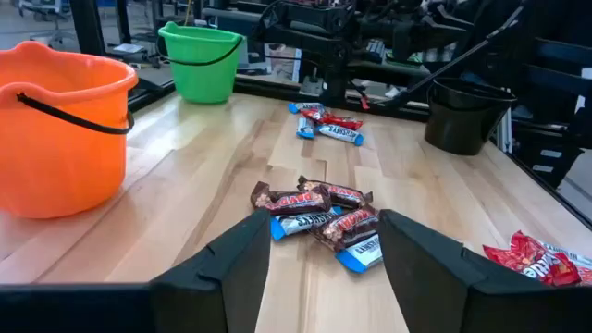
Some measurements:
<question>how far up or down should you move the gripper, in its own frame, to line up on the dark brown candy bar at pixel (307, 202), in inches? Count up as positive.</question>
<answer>-3.8</answer>
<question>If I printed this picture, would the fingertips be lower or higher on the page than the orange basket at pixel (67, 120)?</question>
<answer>Lower.</answer>
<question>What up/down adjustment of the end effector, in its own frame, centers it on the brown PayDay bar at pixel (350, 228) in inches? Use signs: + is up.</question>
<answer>-4.2</answer>
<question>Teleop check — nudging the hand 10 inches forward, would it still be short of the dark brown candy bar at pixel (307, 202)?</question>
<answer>No.</answer>
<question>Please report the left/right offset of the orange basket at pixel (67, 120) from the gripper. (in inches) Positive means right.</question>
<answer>-7.4</answer>
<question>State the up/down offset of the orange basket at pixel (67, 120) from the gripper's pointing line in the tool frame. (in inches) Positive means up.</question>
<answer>0.5</answer>
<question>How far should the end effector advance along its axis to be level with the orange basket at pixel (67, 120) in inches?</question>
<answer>5.1</answer>
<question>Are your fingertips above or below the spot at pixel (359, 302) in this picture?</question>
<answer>Above.</answer>
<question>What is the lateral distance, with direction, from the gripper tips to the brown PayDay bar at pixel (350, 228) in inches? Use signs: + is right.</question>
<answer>1.7</answer>
